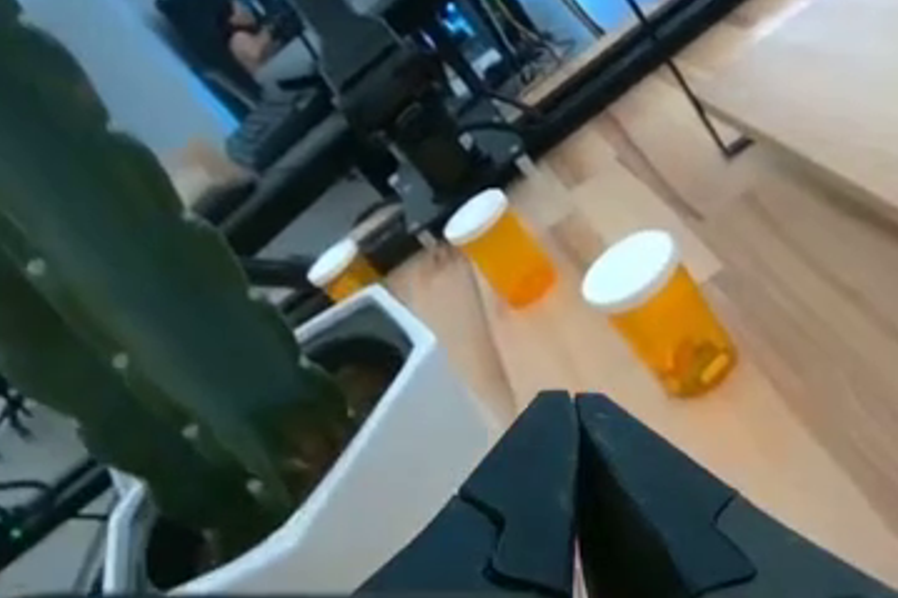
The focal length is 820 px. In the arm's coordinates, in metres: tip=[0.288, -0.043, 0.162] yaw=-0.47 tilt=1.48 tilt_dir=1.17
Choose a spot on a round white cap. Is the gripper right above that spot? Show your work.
Round white cap: at (484, 211)
Spot straight below the gripper: below the picture
Offset right in the picture: about -0.089 m
Offset up in the picture: about 0.383 m
Picture right, in the arm's axes = (cos(yaw), sin(yaw)) = (cos(-0.47), sin(-0.47)) = (0.892, -0.453)
Picture up, in the arm's axes = (-sin(yaw), cos(yaw)) = (0.453, 0.892)
Move = offset right * picture right + offset up * picture up = -0.089 * (0.892, -0.453) + 0.383 * (0.453, 0.892) = (0.094, 0.382) m
Goal = tip + move = (0.288, -0.043) + (0.094, 0.382) = (0.382, 0.339) m
Distance to move = sqrt(0.094^2 + 0.382^2) = 0.393 m
Lined up (within 0.02 m)? 0.393 >= 0.02, so no
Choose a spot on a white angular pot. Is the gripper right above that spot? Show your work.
White angular pot: at (411, 456)
Spot straight below the gripper: below the picture
Offset right in the picture: about -0.078 m
Offset up in the picture: about 0.096 m
Picture right, in the arm's axes = (cos(yaw), sin(yaw)) = (cos(-0.47), sin(-0.47)) = (0.892, -0.453)
Picture up, in the arm's axes = (-sin(yaw), cos(yaw)) = (0.453, 0.892)
Move = offset right * picture right + offset up * picture up = -0.078 * (0.892, -0.453) + 0.096 * (0.453, 0.892) = (-0.026, 0.121) m
Goal = tip + move = (0.288, -0.043) + (-0.026, 0.121) = (0.262, 0.078) m
Distance to move = sqrt((-0.026)^2 + 0.121^2) = 0.124 m
Lined up (within 0.02 m)? 0.124 >= 0.02, so no
